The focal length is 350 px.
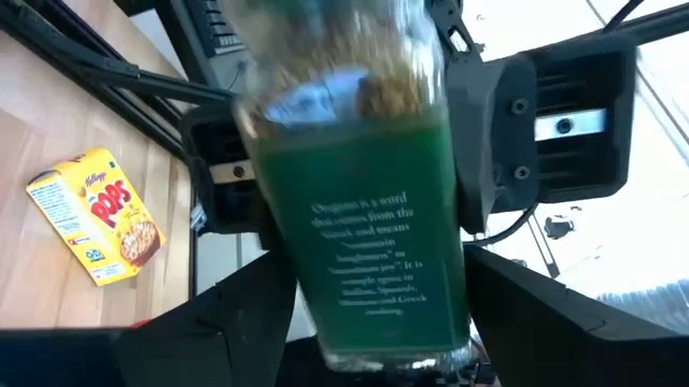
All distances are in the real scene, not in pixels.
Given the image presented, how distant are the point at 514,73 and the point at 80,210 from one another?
369 mm

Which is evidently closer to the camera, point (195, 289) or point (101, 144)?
point (101, 144)

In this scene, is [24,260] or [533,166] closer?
[533,166]

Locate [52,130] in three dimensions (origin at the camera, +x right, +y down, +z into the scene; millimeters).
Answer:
(-303, -68, 354)

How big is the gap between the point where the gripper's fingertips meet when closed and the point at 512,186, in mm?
64

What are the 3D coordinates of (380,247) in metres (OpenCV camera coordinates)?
(0.008, 0.012, 0.081)

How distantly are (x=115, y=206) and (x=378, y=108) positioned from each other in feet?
1.25

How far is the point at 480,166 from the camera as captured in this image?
0.08 m

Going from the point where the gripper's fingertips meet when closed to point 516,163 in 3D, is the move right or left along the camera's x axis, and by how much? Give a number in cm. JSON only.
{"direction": "right", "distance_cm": 5.4}

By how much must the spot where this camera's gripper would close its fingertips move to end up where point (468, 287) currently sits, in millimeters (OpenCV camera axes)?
(24, 7, -11)

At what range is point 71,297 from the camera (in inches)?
12.93

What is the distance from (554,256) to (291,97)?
2.57 meters

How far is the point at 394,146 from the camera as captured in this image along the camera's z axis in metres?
0.07

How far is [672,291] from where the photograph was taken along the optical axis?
1.92m

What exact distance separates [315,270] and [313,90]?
4.3 cm

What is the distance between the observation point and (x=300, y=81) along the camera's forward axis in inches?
2.67

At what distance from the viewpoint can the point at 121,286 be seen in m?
0.39

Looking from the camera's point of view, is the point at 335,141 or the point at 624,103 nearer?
the point at 335,141

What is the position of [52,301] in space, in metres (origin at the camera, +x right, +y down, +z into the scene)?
(-0.267, 0.095, 0.311)

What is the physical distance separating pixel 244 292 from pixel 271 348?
0.02 metres

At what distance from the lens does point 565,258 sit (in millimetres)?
2212

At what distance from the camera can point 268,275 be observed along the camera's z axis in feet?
0.27

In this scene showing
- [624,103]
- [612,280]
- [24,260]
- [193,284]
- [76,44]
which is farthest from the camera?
[612,280]

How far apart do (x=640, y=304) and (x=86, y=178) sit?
260.3 centimetres

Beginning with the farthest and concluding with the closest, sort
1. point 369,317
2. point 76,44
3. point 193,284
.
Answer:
point 193,284 > point 76,44 > point 369,317

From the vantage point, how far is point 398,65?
2.56 inches

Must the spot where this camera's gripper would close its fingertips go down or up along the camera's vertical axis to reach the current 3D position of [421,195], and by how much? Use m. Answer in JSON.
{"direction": "up", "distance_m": 0.019}
